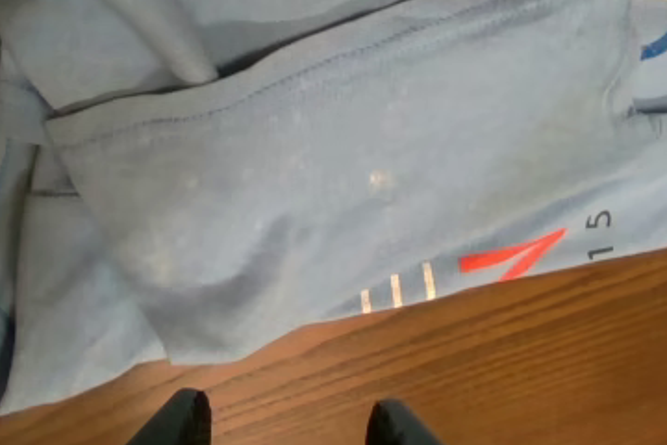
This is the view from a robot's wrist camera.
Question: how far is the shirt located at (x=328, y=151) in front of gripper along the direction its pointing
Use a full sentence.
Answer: Ignoring sideways offset, the shirt located at (x=328, y=151) is ahead of the fingertips along the approach axis by 12.2 centimeters.

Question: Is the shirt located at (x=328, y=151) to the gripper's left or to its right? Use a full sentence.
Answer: To grasp the shirt located at (x=328, y=151), the jaws have to slide right.

